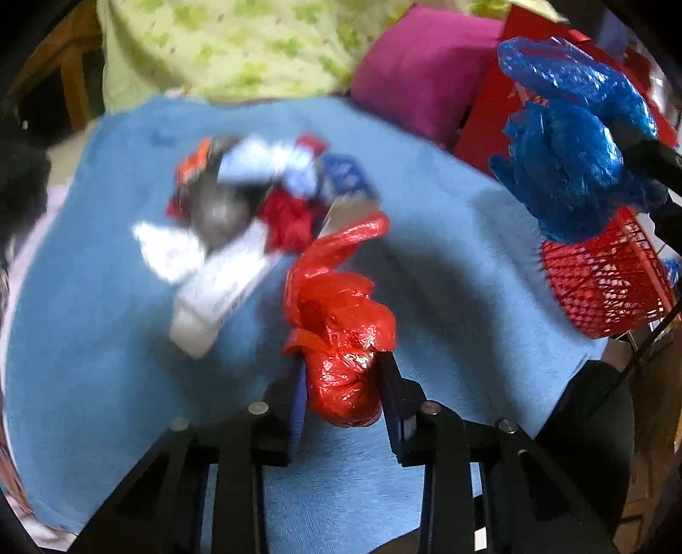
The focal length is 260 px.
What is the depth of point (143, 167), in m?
0.305
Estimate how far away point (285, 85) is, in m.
0.562
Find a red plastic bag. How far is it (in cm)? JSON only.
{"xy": [339, 330], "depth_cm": 11.5}
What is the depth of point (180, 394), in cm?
14.3
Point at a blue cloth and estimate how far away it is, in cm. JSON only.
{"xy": [467, 255], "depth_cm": 23.6}
